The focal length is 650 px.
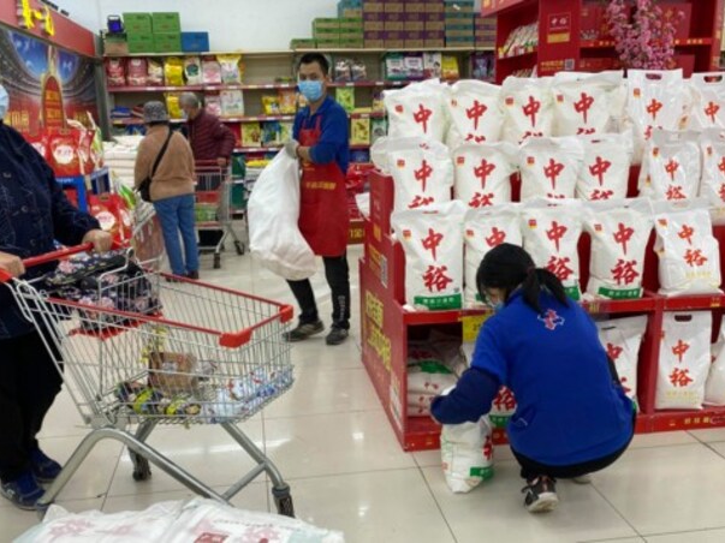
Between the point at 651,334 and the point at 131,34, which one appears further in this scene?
the point at 131,34

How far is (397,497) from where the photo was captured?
248cm

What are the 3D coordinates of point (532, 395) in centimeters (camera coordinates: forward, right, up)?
(220, 57, -42)

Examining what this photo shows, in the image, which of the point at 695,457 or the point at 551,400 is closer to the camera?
the point at 551,400

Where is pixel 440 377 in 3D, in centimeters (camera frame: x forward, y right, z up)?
(297, 35, -48)

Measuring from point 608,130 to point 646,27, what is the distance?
2.34 metres

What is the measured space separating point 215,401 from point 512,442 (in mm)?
1085

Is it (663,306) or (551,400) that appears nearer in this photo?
(551,400)

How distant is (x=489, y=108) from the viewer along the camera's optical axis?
292cm

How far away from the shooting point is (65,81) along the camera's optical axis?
7.19 metres

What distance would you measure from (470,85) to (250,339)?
1.64 m

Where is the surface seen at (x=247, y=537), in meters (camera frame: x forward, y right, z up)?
(1.67, -0.30, -0.68)

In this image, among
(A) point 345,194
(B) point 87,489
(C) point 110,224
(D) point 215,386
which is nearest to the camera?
(D) point 215,386

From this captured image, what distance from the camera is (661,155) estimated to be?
287 cm

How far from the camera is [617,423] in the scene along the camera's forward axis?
88.5 inches

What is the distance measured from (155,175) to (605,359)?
14.1 ft

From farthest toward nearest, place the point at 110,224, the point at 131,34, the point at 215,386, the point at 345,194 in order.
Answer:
the point at 131,34 → the point at 110,224 → the point at 345,194 → the point at 215,386

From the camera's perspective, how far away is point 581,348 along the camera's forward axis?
7.11ft

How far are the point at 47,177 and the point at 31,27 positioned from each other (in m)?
4.48

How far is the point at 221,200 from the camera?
691 cm

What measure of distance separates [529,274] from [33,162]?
71.8 inches

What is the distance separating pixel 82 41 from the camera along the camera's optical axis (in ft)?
26.0

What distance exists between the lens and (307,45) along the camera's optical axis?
8842 millimetres
